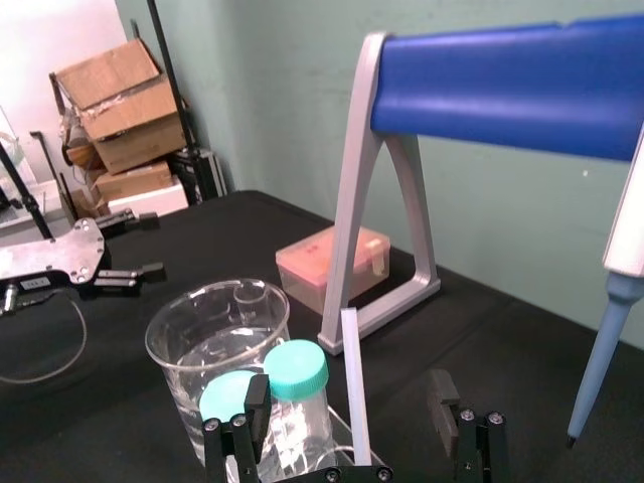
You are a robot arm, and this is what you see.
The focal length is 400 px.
Of point column 317, row 437 and point column 418, row 268, the lower depth value goes to point column 317, row 437.
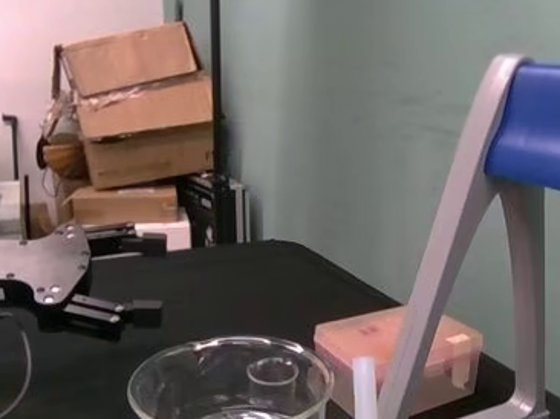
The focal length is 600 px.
Of point column 478, row 210 and point column 556, row 28, the lower depth value goes to point column 478, row 210.
